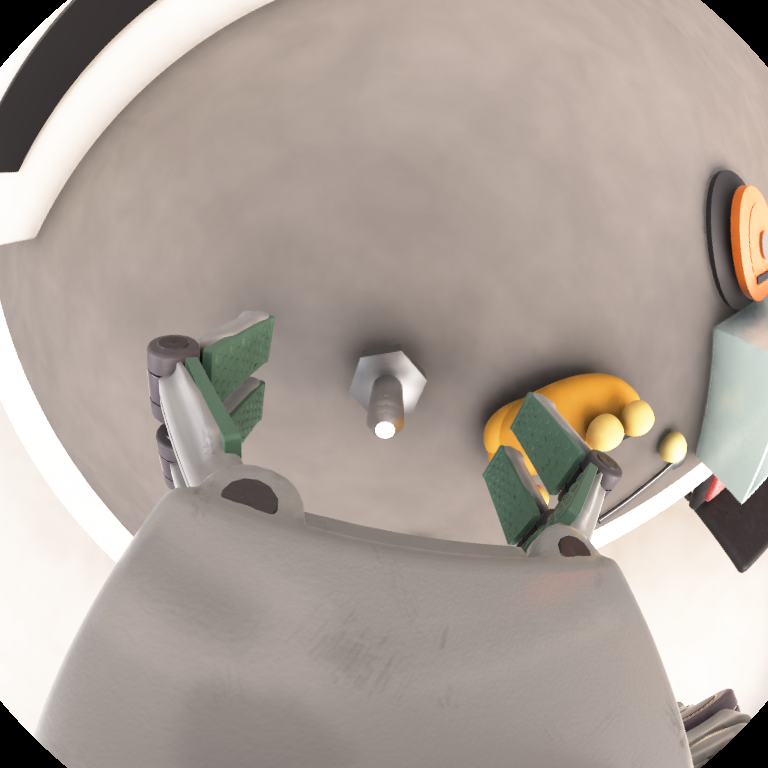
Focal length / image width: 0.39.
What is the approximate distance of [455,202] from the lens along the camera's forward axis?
140 millimetres

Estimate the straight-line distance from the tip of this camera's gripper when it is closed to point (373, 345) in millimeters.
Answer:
58

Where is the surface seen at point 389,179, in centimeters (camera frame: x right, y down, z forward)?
(0.3, -11.0, 13.6)

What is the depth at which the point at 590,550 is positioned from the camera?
0.138 feet

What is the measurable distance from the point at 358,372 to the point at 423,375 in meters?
0.034

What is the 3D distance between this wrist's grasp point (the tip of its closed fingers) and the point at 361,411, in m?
0.068

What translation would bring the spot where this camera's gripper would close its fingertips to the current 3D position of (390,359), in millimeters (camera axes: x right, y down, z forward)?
(0, -22, 21)

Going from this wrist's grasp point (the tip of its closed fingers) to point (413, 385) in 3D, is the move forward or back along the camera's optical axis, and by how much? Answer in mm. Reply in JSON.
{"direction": "forward", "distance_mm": 25}

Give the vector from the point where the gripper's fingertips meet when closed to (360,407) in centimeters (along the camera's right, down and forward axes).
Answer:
(-1.9, 0.6, 6.4)

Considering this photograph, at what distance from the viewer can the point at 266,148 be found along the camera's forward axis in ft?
0.416

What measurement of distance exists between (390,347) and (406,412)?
0.036 m

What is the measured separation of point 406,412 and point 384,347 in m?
0.037

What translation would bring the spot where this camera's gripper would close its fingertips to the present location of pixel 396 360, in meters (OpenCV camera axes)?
(0.003, -0.021, 0.021)

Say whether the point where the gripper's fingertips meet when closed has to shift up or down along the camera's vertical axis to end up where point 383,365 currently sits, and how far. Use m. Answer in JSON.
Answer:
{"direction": "up", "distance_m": 0.019}

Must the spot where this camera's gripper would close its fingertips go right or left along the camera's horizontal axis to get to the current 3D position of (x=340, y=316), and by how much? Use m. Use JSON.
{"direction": "left", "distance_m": 0.029}

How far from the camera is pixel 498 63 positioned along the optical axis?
96 millimetres

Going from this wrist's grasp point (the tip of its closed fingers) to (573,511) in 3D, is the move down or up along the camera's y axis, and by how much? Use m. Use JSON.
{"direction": "down", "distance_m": 0.020}

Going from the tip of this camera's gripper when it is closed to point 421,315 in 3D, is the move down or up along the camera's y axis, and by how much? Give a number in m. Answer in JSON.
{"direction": "up", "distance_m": 0.049}

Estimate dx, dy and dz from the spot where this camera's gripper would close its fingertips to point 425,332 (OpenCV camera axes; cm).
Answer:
(2.1, -3.9, 4.3)

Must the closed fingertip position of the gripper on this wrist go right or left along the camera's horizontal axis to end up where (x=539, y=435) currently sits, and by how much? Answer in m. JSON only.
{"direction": "right", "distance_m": 0.059}
